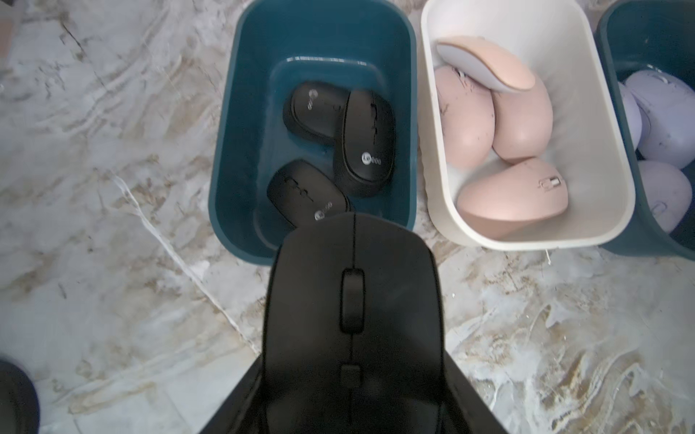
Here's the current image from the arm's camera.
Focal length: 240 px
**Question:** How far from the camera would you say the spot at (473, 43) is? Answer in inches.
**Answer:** That's 8.9 in.

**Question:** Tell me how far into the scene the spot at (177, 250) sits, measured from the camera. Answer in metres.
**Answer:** About 0.236 m from the camera.

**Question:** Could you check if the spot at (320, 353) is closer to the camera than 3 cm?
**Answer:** no

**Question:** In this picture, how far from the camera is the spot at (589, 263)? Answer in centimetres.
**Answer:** Roughly 25.0 cm.

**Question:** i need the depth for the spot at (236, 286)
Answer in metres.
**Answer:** Close to 0.232 m.

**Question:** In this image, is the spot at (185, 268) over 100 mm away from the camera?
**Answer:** yes

